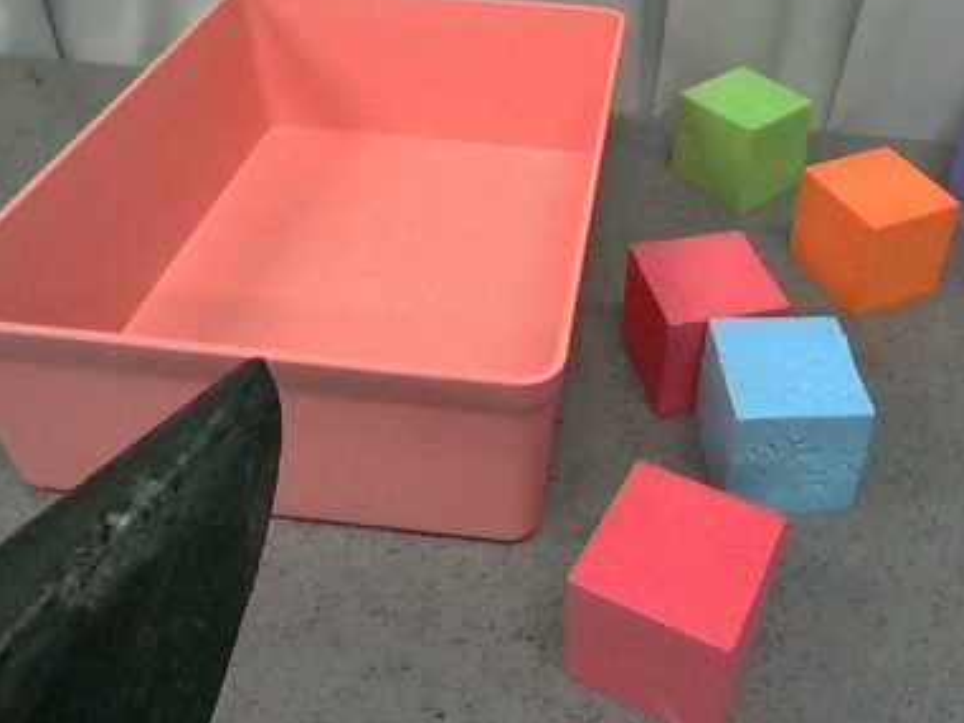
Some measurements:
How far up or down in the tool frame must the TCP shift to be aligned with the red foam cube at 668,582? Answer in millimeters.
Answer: down: 207
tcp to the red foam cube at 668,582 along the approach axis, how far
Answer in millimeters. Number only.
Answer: 151
